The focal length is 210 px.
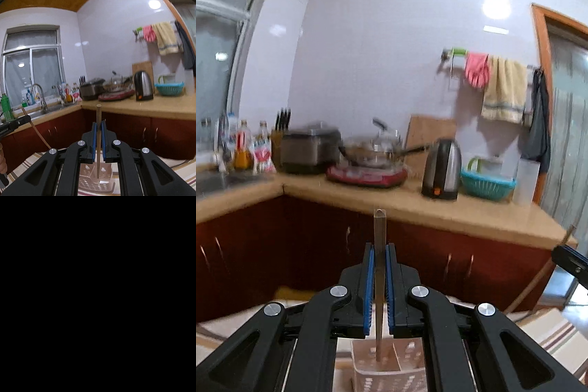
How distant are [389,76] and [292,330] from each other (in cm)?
130.5

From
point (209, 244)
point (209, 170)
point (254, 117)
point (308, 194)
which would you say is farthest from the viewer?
point (254, 117)

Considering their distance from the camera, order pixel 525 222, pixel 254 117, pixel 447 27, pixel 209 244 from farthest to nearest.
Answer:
pixel 254 117 → pixel 447 27 → pixel 525 222 → pixel 209 244

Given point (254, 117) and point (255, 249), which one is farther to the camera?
point (254, 117)

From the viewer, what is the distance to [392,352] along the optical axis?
24.3 centimetres

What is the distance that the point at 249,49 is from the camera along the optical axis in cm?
87.0

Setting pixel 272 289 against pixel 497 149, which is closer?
pixel 272 289

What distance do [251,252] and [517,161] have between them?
1329mm

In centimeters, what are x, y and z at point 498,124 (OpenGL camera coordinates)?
(58.3, 38.8, -100.5)

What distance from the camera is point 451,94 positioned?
3.439 ft

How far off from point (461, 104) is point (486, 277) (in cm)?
87.2

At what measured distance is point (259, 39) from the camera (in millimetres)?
904

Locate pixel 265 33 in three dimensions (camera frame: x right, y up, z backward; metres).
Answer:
(-0.836, 1.109, -0.929)

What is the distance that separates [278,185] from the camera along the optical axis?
2.495 ft

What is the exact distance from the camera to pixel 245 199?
610 mm

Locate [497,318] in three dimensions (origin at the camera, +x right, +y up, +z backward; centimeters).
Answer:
(4.1, -4.6, -6.4)

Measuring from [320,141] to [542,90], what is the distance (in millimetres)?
1172

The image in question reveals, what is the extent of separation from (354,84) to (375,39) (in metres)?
0.347

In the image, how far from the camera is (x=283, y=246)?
838mm

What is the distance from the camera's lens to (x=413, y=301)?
0.256ft

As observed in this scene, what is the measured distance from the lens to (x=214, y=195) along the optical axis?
51.5 cm

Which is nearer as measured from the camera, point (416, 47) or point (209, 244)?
point (209, 244)

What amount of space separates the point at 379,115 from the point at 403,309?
4.042 ft
